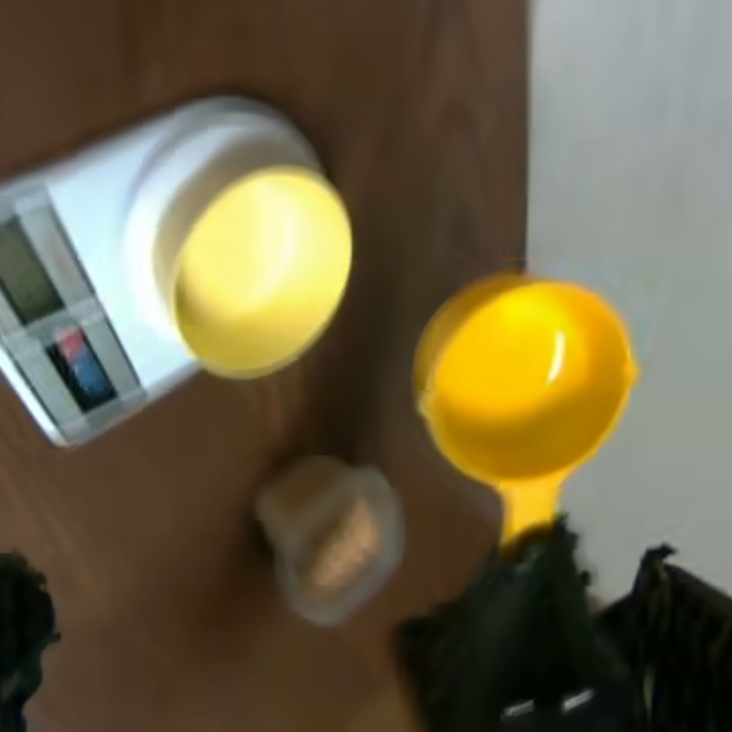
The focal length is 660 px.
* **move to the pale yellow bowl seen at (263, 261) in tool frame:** 4.9 cm to the left / 4.8 cm down / 32.3 cm forward
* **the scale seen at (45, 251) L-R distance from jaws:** 15.2 cm to the left
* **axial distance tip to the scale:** 25.7 cm
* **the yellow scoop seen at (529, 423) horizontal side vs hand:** right
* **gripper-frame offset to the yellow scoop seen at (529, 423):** 6.4 cm to the right / 4.3 cm down / 12.1 cm forward
